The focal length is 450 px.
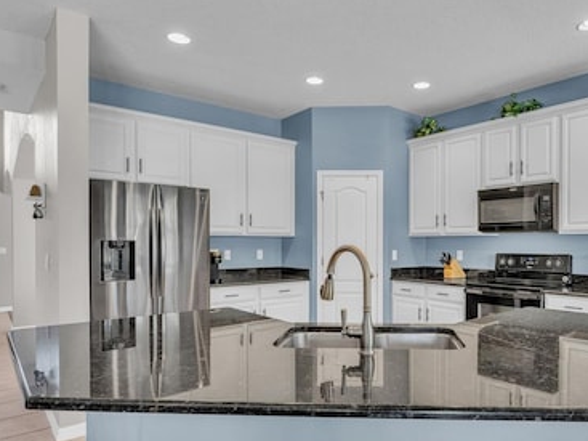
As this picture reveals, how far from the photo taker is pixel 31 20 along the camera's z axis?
326 centimetres

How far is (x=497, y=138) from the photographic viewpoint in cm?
390

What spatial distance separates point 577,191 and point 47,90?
12.9ft

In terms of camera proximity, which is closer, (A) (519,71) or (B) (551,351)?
(B) (551,351)

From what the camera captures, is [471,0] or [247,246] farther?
[247,246]

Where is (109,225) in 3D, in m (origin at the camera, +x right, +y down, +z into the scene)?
(-1.24, 0.04, 3.39)

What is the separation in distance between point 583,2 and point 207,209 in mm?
3147

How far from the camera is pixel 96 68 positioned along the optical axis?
161 inches

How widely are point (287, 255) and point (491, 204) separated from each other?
7.63 ft

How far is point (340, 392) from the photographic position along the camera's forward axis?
3.38 ft

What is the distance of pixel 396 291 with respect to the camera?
4.57 metres

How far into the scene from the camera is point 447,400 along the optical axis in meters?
0.93

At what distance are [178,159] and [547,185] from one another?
3259 millimetres

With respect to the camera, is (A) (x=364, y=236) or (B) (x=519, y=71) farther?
(A) (x=364, y=236)

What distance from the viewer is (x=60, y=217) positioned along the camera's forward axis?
9.95 feet

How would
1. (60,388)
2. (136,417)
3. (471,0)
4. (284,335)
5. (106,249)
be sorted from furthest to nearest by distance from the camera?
(106,249) > (471,0) > (284,335) > (136,417) > (60,388)

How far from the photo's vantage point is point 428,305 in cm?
418

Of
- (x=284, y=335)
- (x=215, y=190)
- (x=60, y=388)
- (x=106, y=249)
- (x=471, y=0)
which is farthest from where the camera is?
(x=215, y=190)

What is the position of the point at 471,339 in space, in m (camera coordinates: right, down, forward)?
(0.63, 0.42, 1.49)

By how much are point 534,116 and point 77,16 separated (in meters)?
3.40

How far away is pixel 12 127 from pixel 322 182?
179 inches

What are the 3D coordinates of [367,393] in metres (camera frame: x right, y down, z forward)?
(0.17, 0.40, 1.01)

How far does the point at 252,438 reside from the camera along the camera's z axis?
4.18 ft
